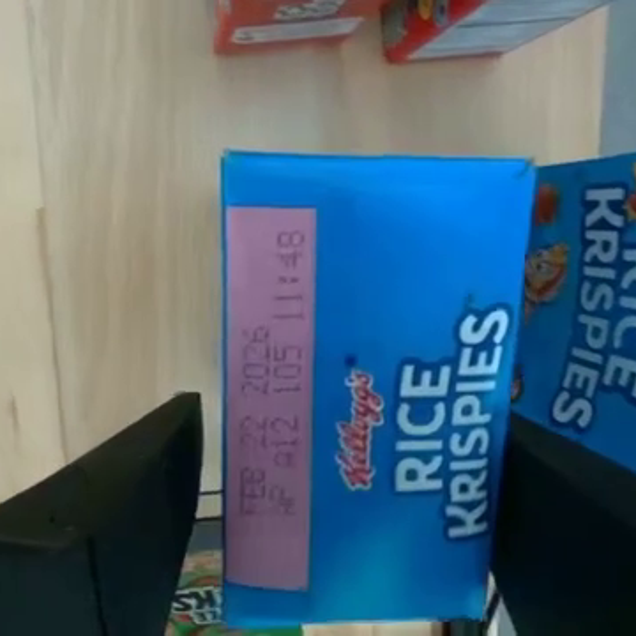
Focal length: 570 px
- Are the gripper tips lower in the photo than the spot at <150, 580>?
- No.
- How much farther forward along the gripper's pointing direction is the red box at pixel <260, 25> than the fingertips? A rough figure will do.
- 8 centimeters along the approach axis.
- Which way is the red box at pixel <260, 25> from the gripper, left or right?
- Left.
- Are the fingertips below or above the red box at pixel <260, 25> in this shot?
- The fingertips appear below the red box at pixel <260, 25> in the shot.
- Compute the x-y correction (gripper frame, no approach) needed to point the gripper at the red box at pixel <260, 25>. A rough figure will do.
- It's 1 centimeter left and 8 centimeters up.
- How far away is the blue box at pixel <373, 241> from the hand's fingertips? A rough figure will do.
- The gap is 5 centimeters.
